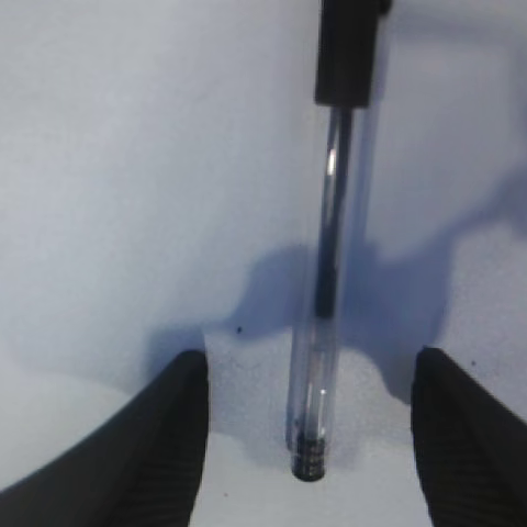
**Question:** How far must the arm move sideways so the gripper is aligned with the pen at pixel (348, 21), in millimetres? A rough figure will do. Count right as positive.
**Answer:** 6

**Question:** up/down in my cam frame to face the pen at pixel (348, 21)
**Answer:** up

